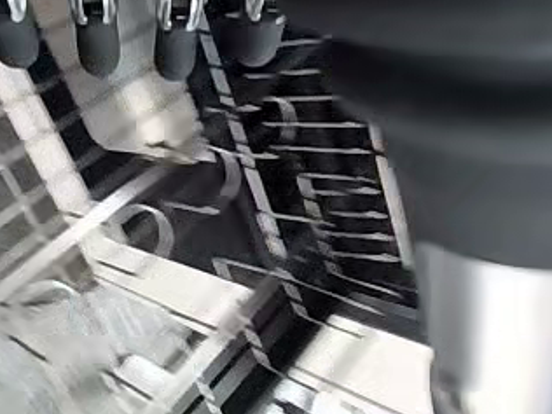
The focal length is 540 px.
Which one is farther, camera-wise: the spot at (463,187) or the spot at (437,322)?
The spot at (437,322)
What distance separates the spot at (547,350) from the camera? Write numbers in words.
Four inches
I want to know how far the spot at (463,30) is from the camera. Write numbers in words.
Two inches
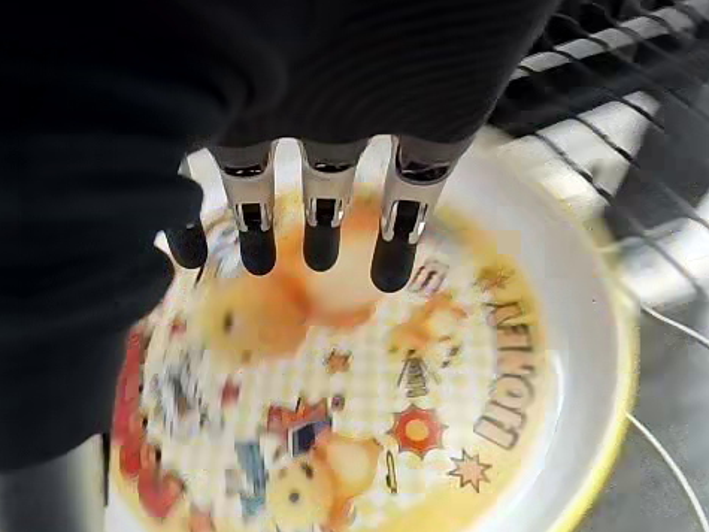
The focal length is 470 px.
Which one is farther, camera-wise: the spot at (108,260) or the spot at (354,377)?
The spot at (354,377)
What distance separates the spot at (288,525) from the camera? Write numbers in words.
Six inches
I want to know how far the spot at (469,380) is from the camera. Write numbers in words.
Seven inches
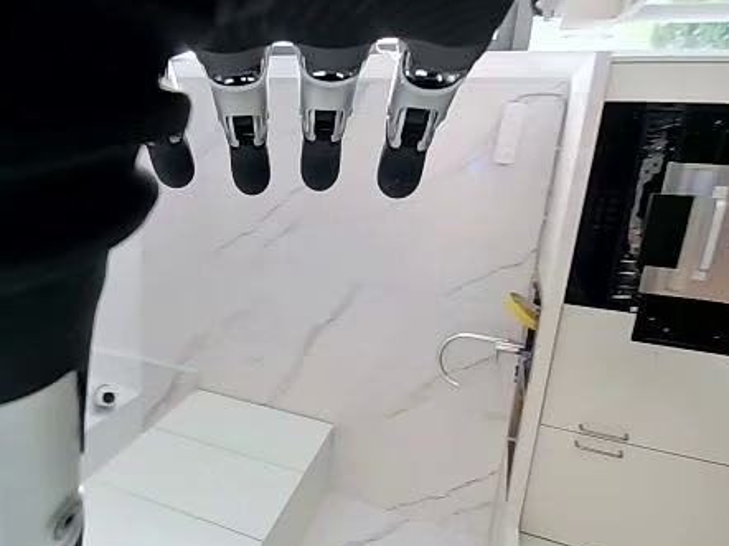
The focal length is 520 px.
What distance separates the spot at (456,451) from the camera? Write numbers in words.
Ninety-one inches
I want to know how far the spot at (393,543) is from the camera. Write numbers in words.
Eighty-nine inches
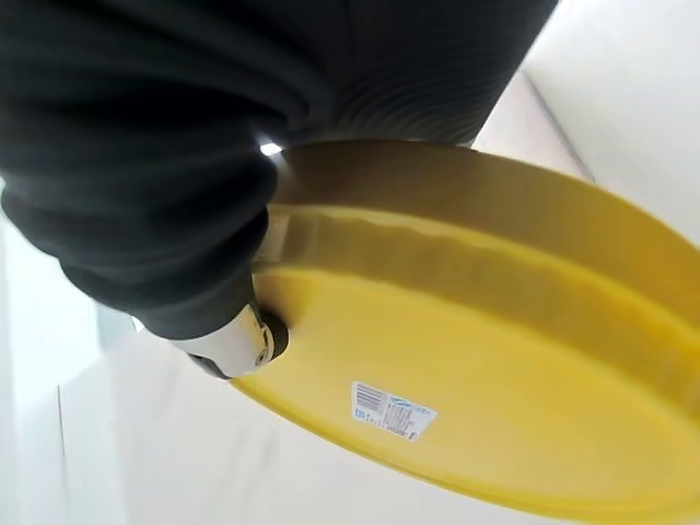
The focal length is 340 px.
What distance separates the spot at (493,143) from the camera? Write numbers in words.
Twenty-nine inches
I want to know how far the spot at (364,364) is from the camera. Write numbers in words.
Five inches
